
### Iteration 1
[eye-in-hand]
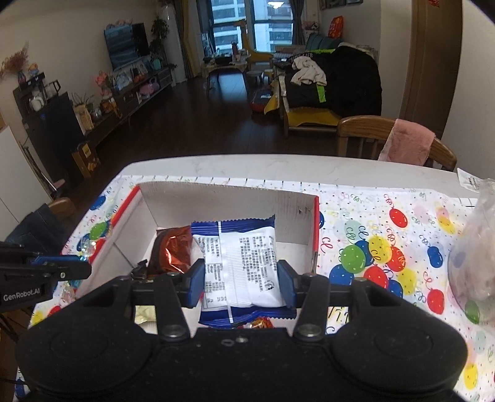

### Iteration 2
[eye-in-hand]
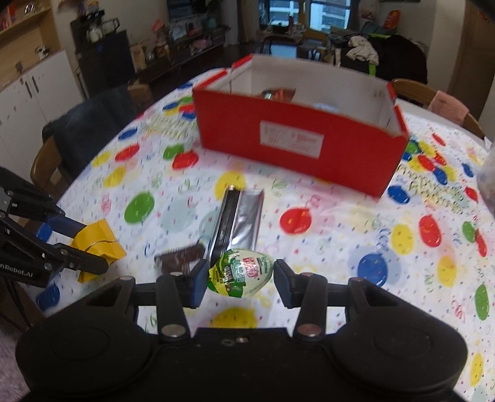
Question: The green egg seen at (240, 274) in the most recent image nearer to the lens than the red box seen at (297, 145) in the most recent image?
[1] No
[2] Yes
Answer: [2]

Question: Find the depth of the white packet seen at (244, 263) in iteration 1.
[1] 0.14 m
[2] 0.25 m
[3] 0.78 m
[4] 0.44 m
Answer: [1]

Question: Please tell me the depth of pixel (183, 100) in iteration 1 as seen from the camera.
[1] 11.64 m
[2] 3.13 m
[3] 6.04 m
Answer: [2]

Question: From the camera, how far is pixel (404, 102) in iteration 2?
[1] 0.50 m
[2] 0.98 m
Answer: [1]

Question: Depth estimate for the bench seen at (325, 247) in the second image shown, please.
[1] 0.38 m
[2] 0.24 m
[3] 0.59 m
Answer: [2]

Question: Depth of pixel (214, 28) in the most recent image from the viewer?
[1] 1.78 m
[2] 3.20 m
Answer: [2]

